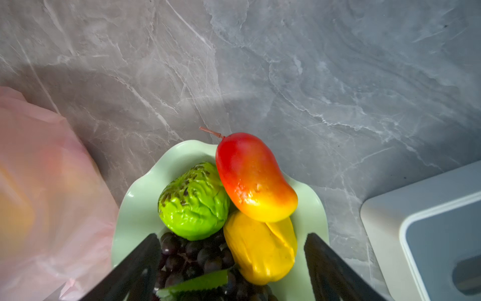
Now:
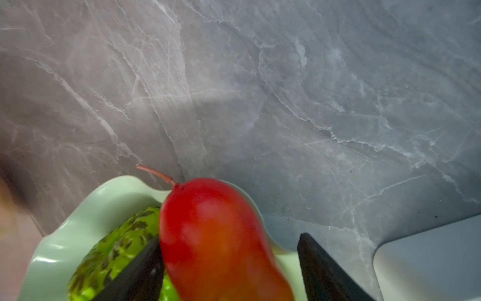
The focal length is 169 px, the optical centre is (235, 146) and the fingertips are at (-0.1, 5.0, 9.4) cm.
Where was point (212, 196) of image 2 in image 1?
[247, 141]
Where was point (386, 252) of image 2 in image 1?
[369, 205]
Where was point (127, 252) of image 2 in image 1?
[195, 179]
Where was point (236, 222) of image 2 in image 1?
[262, 154]
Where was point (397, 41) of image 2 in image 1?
[364, 55]
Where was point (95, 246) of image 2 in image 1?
[168, 185]
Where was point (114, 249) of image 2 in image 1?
[185, 181]
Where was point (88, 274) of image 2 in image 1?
[172, 192]
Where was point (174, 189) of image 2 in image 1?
[223, 138]
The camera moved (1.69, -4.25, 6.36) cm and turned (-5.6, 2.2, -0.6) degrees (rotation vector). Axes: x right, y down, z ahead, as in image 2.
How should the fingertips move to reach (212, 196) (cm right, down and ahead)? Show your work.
In image 1: (247, 141)
Lens distortion: small
Corrected for the turn = (247, 141) rotated by (5.6, -2.2, 0.6) degrees = (241, 124)
Shift in y = 124 - 196 = -72 px
Pixels from centre = 124 - 146 = -22 px
Depth = (focal length * move down - pixels from centre * move ahead) / shift = (169 * (-4.25) - (-22) * 6.36) / (-72) = (-718.25 - (-139.92)) / (-72) = -578.33 / (-72) = 8.0 cm
Right of the camera ≈ -1.1 cm
Down from the camera ≈ 2.2 cm
Offset = (right, down, depth) - fingertips = (-1.1, 2.2, 8.0) - (-0.1, 5.0, 9.4) = (-1.0, -2.8, -1.4) cm
Is that point where the fingertips would close? no
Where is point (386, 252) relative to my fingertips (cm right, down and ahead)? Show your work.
In image 1: (369, 205)
Lens distortion: small
Corrected for the turn = (369, 205) rotated by (5.6, -2.2, 0.6) degrees = (355, 187)
Shift in y = 187 - 252 = -65 px
Pixels from centre = 187 - 146 = 41 px
Depth = (focal length * move down - pixels from centre * move ahead) / shift = (169 * (-4.25) - 41 * 6.36) / (-65) = (-718.25 - 260.76) / (-65) = -979.01 / (-65) = 15.1 cm
Right of the camera ≈ 13.6 cm
Down from the camera ≈ 8.9 cm
Offset = (right, down, depth) - fingertips = (13.6, 8.9, 15.1) - (-0.1, 5.0, 9.4) = (13.7, 3.9, 5.7) cm
Is that point where the fingertips would close? no
